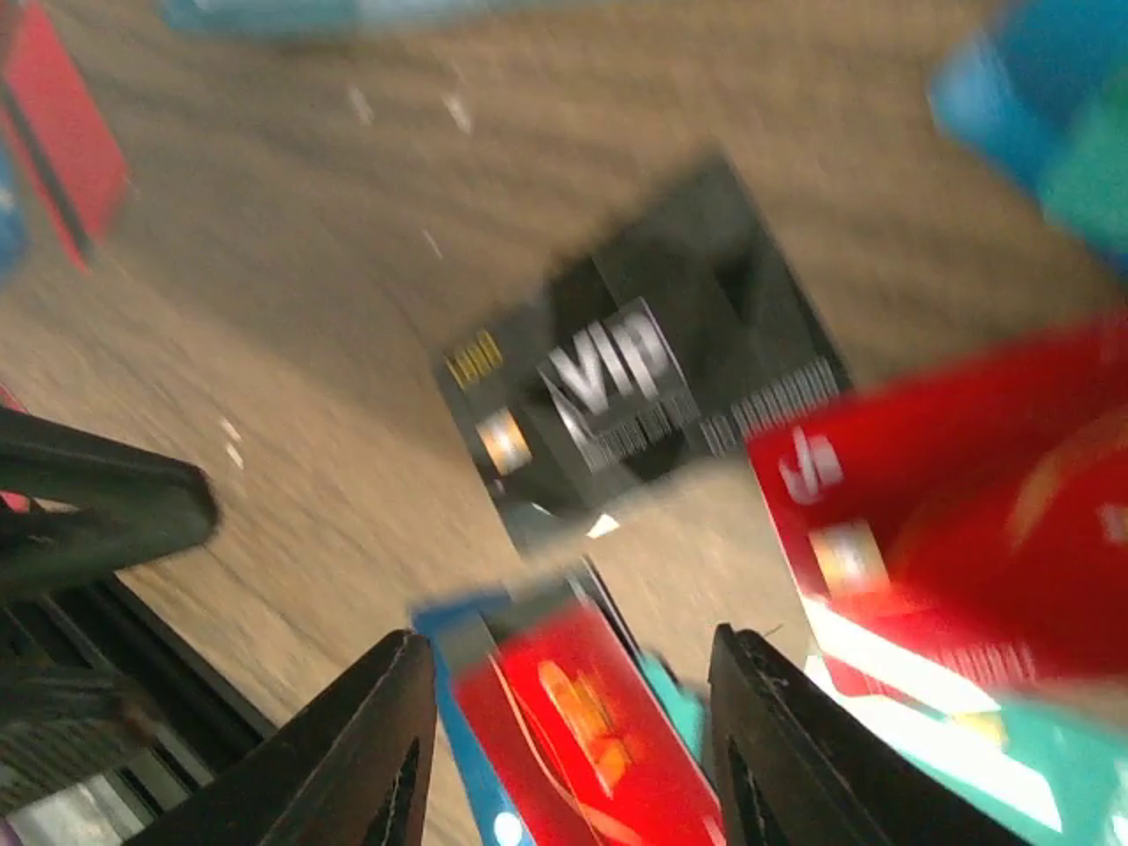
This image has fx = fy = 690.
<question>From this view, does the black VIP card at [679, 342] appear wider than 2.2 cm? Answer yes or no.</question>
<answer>Yes.</answer>
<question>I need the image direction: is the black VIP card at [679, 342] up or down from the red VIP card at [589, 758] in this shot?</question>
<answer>Up.</answer>
